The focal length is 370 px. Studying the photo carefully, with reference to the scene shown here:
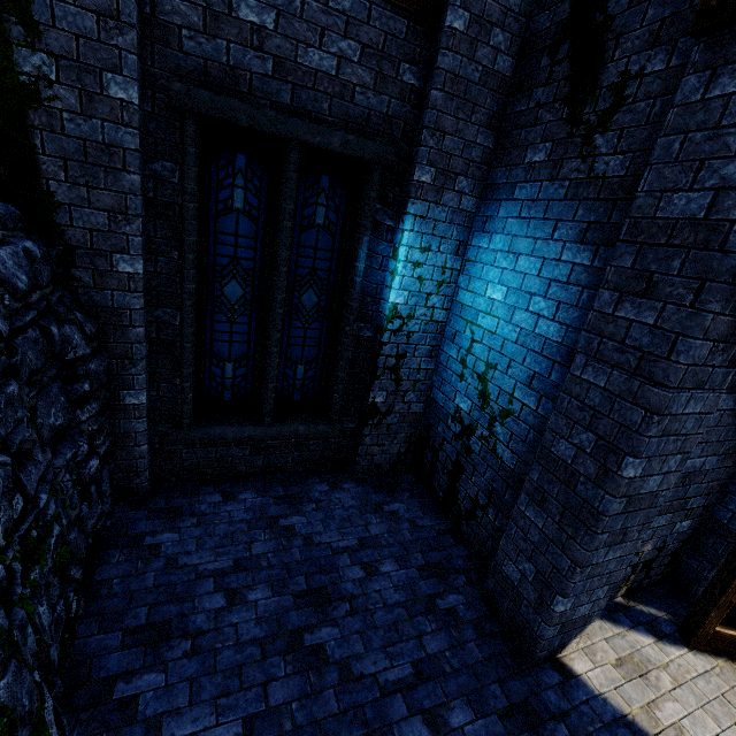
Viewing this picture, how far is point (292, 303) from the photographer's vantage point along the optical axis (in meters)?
5.07

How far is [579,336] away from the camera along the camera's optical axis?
3561 mm

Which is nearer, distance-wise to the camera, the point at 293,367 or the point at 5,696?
the point at 5,696

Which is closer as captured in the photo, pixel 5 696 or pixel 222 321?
pixel 5 696

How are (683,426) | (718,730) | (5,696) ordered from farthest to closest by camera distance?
(718,730) → (683,426) → (5,696)

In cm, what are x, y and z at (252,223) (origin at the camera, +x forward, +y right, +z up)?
(452, -142, 177)

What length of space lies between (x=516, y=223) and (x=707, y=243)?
7.05 ft

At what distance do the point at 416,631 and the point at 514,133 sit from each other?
18.6 feet

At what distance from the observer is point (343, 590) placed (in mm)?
4020

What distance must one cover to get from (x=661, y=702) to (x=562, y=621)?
127 centimetres

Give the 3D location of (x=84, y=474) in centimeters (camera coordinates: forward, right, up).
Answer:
(371, -286, -107)

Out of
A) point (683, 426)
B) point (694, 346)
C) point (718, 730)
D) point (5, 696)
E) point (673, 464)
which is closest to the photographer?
point (5, 696)

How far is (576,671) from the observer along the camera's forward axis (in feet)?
12.0

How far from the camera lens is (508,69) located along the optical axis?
428cm

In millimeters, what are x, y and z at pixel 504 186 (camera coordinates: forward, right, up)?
(4535, 1679, 2232)

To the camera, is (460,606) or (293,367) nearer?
(460,606)

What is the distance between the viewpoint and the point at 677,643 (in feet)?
13.7

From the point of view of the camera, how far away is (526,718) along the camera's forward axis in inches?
126

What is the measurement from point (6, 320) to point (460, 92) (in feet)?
15.8

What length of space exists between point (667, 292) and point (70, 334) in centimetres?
495

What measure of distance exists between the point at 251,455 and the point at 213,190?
3512 millimetres

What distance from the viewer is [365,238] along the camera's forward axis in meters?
4.61

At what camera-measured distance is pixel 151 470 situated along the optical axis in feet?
16.1
